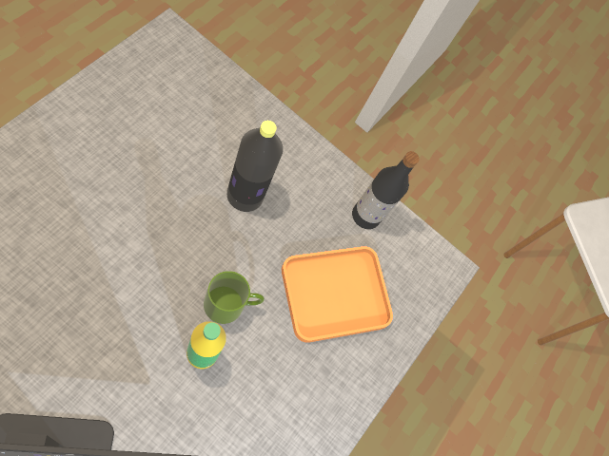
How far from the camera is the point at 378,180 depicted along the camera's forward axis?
4.588 feet

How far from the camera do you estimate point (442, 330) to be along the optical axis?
2.459m

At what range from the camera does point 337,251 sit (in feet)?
4.914

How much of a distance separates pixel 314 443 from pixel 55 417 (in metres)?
0.512

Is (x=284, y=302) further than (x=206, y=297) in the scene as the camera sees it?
Yes

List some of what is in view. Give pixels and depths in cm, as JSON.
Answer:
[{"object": "mug", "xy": [228, 297], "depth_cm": 141.4}, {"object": "bottle", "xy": [206, 345], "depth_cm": 120.0}, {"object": "tray", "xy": [336, 294], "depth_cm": 147.6}]

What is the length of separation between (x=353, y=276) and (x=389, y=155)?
4.288 ft

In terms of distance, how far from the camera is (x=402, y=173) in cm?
134.0

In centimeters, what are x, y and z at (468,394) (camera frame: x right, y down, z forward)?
(61.9, 63.0, 238.3)

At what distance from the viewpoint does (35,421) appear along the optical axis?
4.044 ft

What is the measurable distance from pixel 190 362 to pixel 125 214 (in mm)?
364

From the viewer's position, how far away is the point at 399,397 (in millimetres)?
2318

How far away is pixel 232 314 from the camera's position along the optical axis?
1.333 meters

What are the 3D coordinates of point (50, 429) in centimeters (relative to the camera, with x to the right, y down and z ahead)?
(-47.8, 38.2, 123.3)

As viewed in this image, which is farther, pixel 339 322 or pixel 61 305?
pixel 339 322

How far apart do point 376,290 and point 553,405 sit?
1.351 m

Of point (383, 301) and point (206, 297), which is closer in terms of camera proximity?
point (206, 297)

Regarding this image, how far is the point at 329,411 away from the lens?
1.373 m
